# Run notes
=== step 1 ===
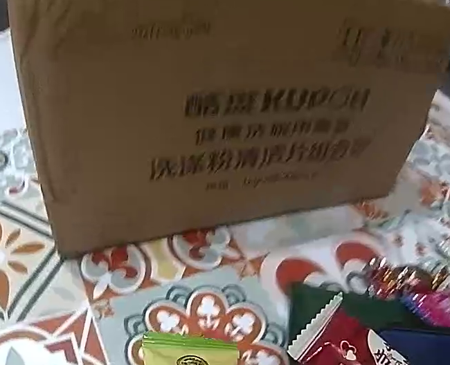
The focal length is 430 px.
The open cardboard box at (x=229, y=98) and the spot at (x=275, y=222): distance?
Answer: Approximately 0.102 metres.
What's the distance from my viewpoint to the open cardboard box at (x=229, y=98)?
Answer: Estimated at 0.191 metres.
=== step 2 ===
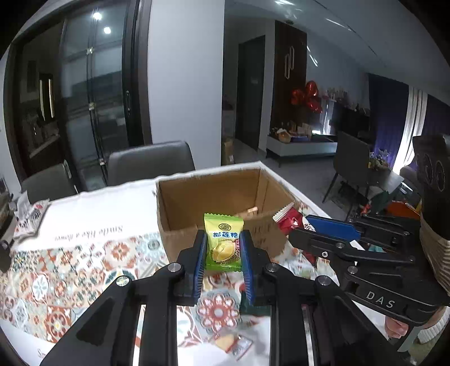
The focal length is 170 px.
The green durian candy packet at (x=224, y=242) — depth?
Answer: Depth: 0.117 metres.
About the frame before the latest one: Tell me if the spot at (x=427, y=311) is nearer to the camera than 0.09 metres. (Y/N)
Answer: N
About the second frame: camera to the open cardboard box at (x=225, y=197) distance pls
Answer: Roughly 0.397 metres.
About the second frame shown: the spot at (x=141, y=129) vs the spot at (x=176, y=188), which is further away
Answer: The spot at (x=141, y=129) is the more distant one.
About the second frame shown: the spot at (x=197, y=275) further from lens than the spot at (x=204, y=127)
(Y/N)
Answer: N
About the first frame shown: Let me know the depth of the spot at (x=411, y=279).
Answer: 0.222 metres, roughly.
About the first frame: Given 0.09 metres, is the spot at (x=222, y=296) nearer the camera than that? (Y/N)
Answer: N
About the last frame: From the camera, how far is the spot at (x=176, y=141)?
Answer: Its depth is about 0.702 metres.
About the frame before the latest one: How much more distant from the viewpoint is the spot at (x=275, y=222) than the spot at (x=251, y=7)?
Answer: It's 0.103 metres deeper.
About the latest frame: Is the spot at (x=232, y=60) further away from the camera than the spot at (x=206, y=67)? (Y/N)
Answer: Y
